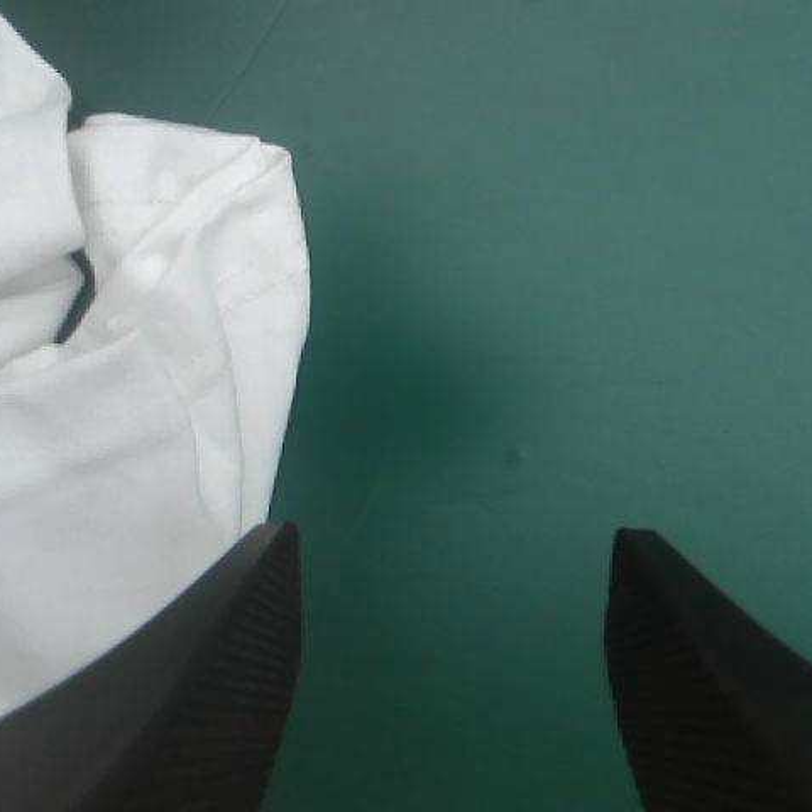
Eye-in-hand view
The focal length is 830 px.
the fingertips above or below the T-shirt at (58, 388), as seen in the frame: below
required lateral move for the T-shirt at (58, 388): left
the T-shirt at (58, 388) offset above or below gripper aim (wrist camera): 0.5 centimetres up
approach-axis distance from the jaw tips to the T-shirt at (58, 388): 6.3 centimetres
